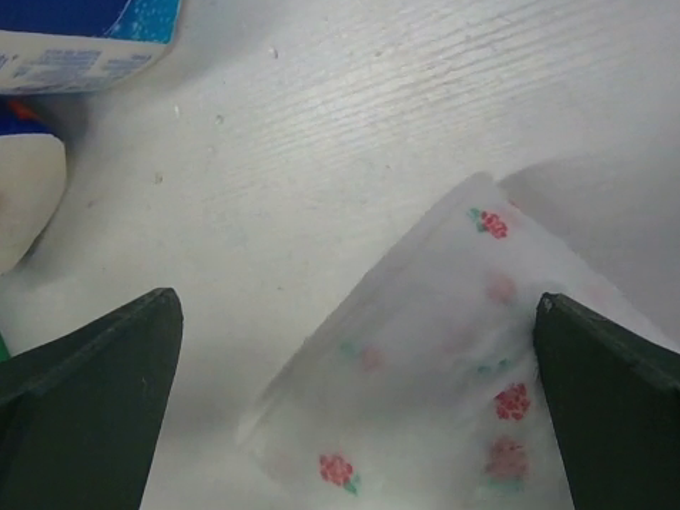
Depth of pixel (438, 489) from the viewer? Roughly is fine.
16 cm

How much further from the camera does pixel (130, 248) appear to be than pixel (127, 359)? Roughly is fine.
18 cm

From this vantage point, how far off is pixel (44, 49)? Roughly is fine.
21 cm

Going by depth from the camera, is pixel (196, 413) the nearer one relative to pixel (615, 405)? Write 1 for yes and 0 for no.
0

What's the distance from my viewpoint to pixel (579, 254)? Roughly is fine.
22 cm

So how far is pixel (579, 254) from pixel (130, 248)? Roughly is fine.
20 cm

